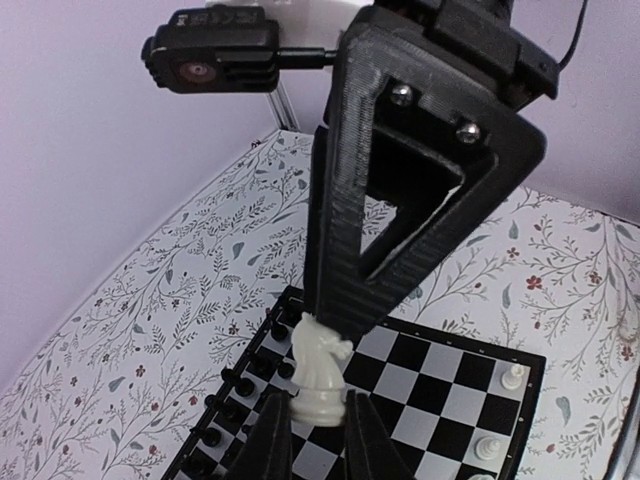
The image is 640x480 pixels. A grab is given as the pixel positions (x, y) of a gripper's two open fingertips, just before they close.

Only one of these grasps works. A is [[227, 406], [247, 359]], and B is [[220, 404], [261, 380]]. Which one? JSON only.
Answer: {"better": "A", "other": "slips"}

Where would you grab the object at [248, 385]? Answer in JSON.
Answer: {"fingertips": [[217, 392], [258, 372]]}

